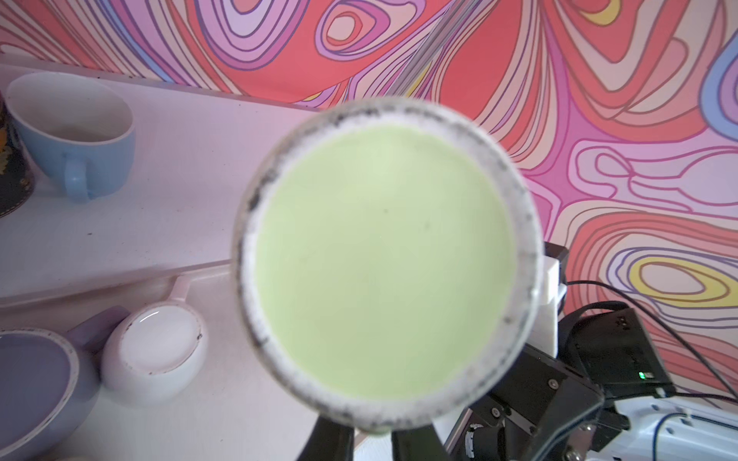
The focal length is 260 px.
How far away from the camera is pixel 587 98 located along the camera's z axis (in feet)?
1.698

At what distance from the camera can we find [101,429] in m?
0.232

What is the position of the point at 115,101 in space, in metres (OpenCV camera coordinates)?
(-0.279, -0.126, 0.280)

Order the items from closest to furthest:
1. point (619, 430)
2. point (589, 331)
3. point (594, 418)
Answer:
point (594, 418), point (589, 331), point (619, 430)

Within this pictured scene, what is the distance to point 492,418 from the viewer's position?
0.210 metres

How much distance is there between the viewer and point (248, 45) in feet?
1.585

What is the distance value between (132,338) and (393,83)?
0.789m

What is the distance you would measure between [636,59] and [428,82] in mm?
427

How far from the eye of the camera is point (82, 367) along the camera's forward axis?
0.620ft

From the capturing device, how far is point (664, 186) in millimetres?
469

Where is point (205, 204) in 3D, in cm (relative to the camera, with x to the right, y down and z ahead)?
(-24.7, -2.9, 38.3)

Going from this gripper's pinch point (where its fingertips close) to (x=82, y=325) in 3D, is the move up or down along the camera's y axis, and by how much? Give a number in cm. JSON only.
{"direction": "down", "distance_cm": 2.3}

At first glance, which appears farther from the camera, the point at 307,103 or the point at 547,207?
the point at 307,103

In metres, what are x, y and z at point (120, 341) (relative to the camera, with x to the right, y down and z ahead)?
(-0.188, 0.081, 0.192)

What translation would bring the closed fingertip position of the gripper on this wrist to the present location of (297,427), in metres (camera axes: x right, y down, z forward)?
(-0.092, 0.184, 0.227)

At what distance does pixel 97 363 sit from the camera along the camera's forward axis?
210 millimetres

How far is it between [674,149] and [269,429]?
757 mm

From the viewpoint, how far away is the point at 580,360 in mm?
236

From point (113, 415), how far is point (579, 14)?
2.928 ft

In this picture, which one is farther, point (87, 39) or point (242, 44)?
point (242, 44)

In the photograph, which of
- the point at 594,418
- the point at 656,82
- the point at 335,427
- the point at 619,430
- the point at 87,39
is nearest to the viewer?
the point at 335,427

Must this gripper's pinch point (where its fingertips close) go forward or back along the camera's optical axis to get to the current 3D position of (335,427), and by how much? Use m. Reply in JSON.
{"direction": "back", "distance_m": 0.032}

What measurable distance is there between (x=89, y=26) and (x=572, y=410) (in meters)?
0.665

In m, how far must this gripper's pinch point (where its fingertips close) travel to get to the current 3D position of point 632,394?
0.284

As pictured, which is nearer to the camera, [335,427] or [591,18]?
[335,427]

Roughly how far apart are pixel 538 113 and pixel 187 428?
2.533 feet

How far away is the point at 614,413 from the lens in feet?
0.854
